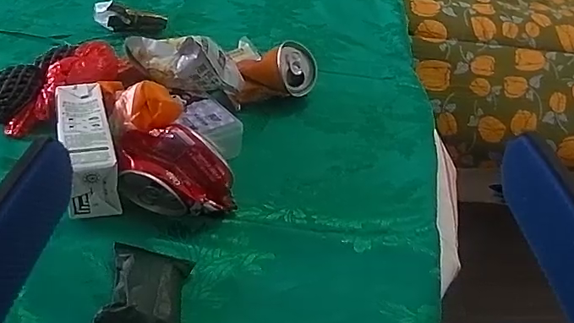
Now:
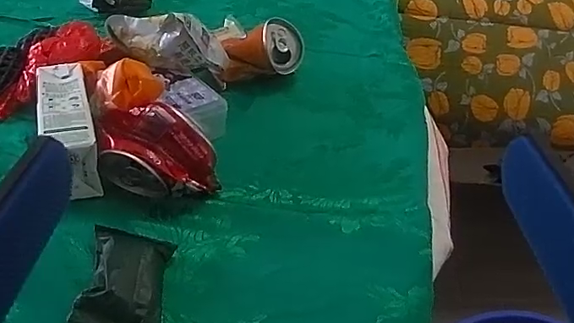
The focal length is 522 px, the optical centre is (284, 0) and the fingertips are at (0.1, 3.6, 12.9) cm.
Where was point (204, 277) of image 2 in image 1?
[221, 293]
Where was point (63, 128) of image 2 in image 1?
[85, 148]
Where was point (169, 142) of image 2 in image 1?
[187, 162]
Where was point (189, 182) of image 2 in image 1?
[207, 202]
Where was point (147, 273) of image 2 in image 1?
[166, 289]
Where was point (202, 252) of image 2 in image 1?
[219, 269]
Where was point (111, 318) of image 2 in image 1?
out of view
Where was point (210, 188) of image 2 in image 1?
[227, 208]
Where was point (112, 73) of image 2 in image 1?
[131, 94]
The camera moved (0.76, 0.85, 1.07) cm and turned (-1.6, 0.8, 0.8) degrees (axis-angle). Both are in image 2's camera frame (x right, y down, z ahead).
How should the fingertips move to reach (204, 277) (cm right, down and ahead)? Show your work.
Match in image 1: (221, 293)
Lens distortion: too large to triangulate
Depth ≈ 28.1 cm
Right of the camera ≈ -4.9 cm
Down from the camera ≈ 16.8 cm
From the fingertips = (right, down, depth) − fingertips = (-4.9, 16.8, 28.1) − (0.1, 3.6, 12.9) = (-5.0, 13.2, 15.2) cm
Between the fingers? no
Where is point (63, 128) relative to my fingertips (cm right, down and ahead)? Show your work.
Match in image 1: (85, 148)
Lens distortion: too large to triangulate
Depth ≈ 31.7 cm
Right of the camera ≈ -14.7 cm
Down from the camera ≈ 8.5 cm
From the fingertips = (right, down, depth) − fingertips = (-14.7, 8.5, 31.7) − (0.1, 3.6, 12.9) = (-14.8, 4.9, 18.8) cm
Between the fingers? no
